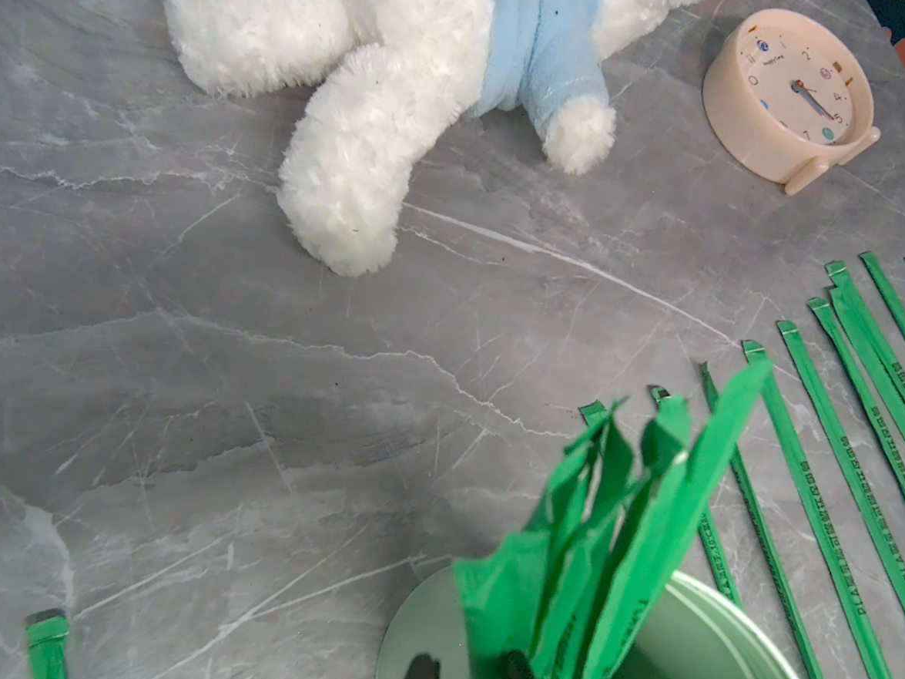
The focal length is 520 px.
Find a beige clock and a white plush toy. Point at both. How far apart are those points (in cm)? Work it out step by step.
Beige clock: pixel (786, 95), depth ≈ 39.3 cm
White plush toy: pixel (442, 21), depth ≈ 25.4 cm
Gap across the image ≈ 25.6 cm
Depth gap = 39.3 - 25.4 = 13.9 cm
Distance = √(gap across the image² + depth gap²) = √(25.6² + 13.9²) = 29.1 cm
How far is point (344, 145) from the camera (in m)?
0.249
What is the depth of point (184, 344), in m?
0.267
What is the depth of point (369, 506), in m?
0.265
